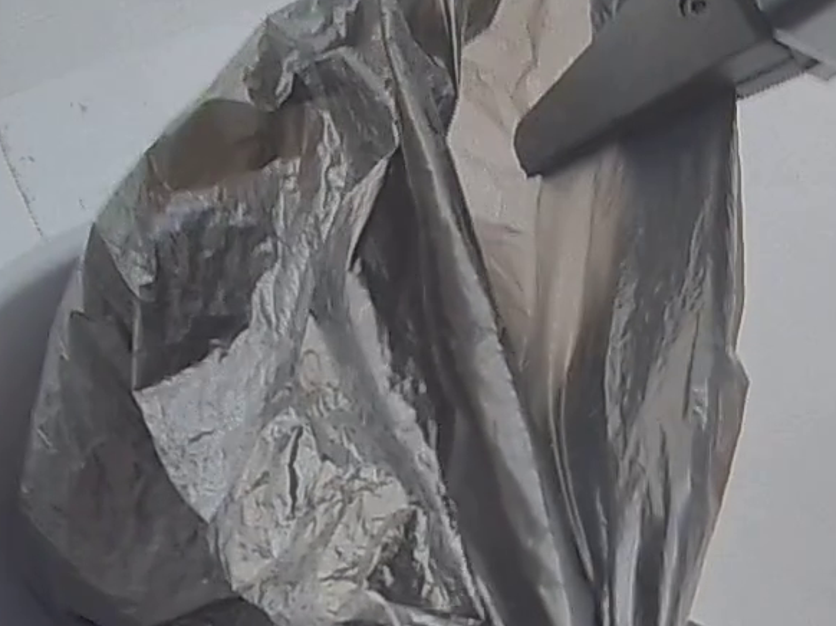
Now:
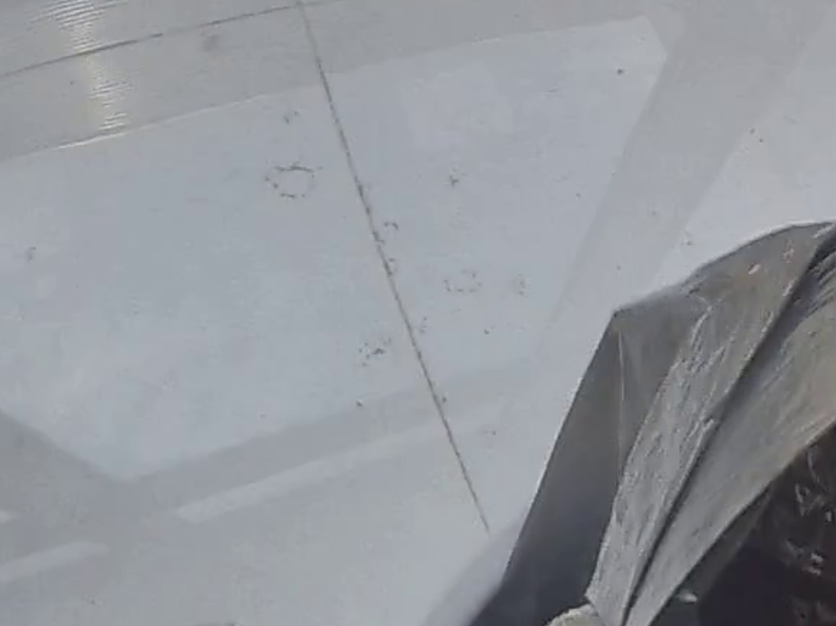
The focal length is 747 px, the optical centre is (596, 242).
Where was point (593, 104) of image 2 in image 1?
[219, 18]
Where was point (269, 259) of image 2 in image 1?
out of view
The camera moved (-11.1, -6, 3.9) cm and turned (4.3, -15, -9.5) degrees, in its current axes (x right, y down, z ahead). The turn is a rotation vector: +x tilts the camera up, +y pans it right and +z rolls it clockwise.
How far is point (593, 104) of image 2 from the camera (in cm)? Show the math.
Match in image 1: (219, 18)
Lens distortion: too large to triangulate
Estimated depth ≈ 54.6 cm
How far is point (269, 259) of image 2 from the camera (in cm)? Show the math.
Match in image 1: out of view, so can't triangulate
Estimated depth ≈ 43.2 cm
